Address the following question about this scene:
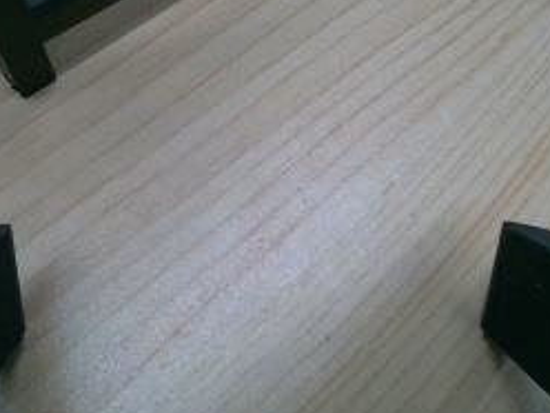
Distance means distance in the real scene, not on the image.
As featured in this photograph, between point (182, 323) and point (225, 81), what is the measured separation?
3.1 centimetres

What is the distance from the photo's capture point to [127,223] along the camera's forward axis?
0.05 m

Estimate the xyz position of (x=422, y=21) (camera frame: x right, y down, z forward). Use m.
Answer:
(0.020, -0.025, 0.069)

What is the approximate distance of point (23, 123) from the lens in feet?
0.17

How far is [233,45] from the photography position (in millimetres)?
63

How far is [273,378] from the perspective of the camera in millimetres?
45

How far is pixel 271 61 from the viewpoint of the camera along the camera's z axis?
0.205ft

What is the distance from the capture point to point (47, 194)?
0.05 metres

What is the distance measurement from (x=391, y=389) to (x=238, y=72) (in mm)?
40

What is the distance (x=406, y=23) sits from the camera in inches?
2.70

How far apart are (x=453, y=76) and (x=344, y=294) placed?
33 millimetres

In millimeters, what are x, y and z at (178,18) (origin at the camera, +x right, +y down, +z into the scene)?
(-13, -25, 64)

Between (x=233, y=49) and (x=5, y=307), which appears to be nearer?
(x=5, y=307)

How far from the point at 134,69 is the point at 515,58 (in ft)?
0.16

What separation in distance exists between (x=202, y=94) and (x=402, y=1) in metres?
0.03

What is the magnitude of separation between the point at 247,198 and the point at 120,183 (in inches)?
0.56

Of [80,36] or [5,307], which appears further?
[80,36]

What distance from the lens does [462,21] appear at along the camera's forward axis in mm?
70

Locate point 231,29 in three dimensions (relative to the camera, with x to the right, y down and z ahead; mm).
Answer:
(-6, -23, 64)

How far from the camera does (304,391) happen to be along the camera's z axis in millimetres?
45
